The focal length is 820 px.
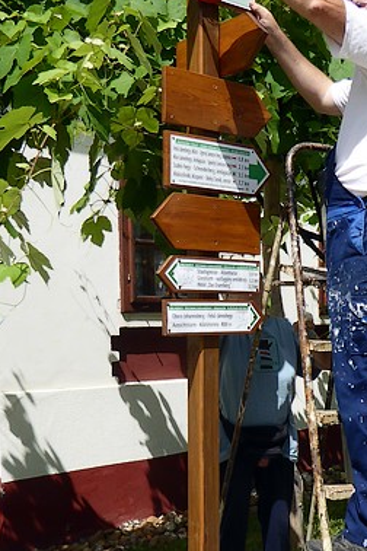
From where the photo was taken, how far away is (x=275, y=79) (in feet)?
13.8

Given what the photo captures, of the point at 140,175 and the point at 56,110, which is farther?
the point at 140,175

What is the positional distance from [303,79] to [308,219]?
293 centimetres

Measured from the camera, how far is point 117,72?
3.65 meters

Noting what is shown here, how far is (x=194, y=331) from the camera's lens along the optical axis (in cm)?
334

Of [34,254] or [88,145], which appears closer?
[34,254]

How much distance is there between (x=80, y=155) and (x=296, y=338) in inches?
111

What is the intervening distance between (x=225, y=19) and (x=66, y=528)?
389cm

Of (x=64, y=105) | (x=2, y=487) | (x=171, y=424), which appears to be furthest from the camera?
(x=171, y=424)

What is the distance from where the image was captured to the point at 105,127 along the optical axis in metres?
3.35

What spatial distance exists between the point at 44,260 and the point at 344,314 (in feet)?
4.18

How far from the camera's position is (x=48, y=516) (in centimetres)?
603

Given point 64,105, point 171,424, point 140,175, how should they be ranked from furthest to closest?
point 171,424, point 140,175, point 64,105

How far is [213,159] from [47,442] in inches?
133

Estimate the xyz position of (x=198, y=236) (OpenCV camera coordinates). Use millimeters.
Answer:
(64, -154, 3407)

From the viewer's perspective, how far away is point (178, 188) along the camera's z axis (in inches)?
134

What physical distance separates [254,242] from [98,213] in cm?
100

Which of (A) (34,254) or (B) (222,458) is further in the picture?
(B) (222,458)

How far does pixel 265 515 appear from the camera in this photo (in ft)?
14.3

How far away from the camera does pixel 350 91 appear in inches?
127

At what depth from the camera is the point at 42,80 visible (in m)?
3.21

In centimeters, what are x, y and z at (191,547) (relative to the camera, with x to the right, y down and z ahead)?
(3, 116, 338)

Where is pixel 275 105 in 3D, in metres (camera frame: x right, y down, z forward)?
(0.46, -0.83, 4.15)
